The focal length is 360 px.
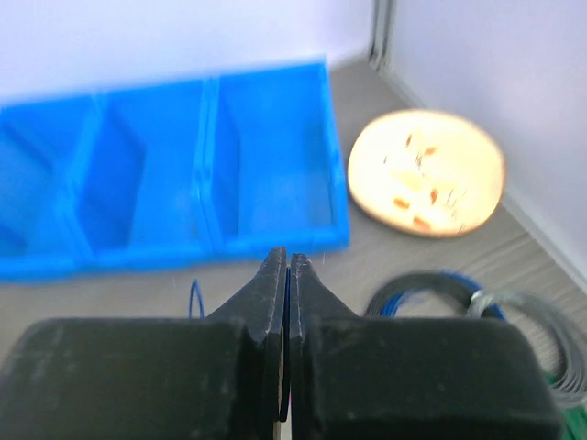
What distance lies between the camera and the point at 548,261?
411mm

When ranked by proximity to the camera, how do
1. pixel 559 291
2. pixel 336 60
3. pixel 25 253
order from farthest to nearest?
pixel 336 60 → pixel 25 253 → pixel 559 291

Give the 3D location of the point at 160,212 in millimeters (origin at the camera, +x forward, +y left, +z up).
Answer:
(499, 188, 10)

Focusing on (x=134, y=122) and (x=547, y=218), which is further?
(x=134, y=122)

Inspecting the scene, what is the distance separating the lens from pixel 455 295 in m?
0.391

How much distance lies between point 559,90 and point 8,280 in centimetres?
67.8

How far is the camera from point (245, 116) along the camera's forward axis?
1.725 feet

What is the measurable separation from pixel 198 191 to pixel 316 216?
0.163m

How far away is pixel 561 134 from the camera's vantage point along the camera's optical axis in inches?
15.76

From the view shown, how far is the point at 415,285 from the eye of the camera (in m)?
0.399

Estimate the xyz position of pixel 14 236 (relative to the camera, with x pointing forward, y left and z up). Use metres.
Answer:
(0.476, 0.376, -0.023)

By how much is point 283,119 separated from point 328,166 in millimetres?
151

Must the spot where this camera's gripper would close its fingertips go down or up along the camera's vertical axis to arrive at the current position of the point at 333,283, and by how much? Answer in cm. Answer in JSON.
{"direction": "down", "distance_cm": 5.8}

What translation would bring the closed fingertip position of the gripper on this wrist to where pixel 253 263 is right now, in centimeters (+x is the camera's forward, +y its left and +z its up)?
(29.3, 4.8, -3.6)

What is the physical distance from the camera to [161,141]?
0.553 meters

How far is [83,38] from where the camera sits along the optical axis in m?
0.472

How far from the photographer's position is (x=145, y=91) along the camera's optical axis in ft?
1.570

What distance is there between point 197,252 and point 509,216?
383mm

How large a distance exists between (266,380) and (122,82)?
591 millimetres

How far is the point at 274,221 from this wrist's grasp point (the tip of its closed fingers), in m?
0.324

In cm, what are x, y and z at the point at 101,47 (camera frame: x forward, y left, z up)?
(48.9, 26.6, 23.7)

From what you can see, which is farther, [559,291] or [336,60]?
[336,60]

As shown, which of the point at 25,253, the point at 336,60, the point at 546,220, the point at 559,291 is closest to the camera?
the point at 559,291

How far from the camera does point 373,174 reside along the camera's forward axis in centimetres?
48.4

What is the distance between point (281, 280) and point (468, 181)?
1.380ft

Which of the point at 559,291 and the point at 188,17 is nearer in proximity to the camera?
the point at 559,291

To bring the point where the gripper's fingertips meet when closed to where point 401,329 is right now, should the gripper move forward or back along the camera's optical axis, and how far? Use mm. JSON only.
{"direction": "back", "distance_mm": 115}
